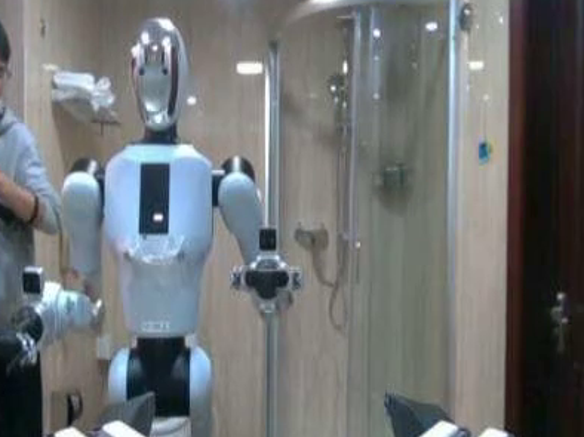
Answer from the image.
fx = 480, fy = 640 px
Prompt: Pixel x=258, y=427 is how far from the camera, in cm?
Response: 233.6 cm.

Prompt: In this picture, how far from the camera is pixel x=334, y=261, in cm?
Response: Approximately 237.6 cm.

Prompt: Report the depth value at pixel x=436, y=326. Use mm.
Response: Approximately 1731 mm.

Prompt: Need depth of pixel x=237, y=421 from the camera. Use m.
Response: Looks like 2.327 m.

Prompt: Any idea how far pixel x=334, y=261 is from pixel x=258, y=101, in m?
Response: Straight line: 0.705 m.

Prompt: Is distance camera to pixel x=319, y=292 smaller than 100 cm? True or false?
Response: False.

